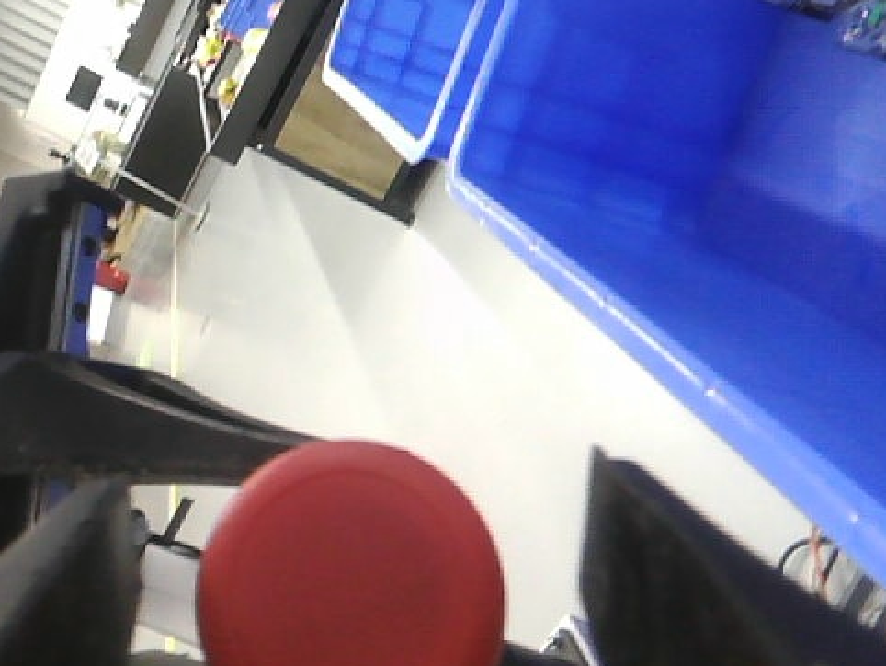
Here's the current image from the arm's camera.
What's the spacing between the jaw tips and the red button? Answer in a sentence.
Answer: The straight-line distance between the gripper tips and the red button is 0.9 cm.
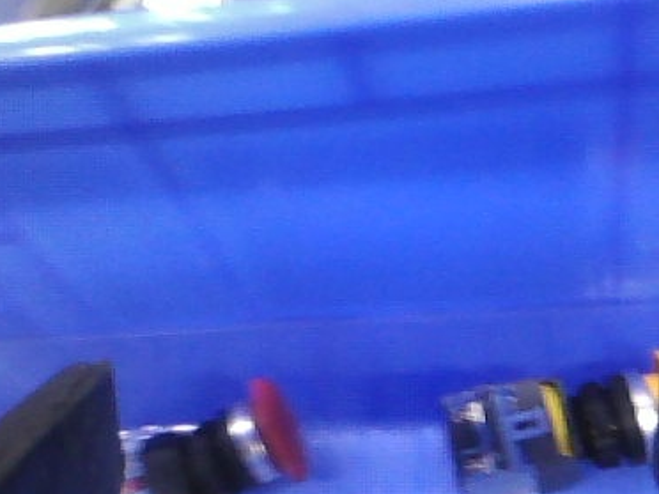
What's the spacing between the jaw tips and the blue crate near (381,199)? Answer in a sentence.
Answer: The straight-line distance between the gripper tips and the blue crate near (381,199) is 16.5 cm.
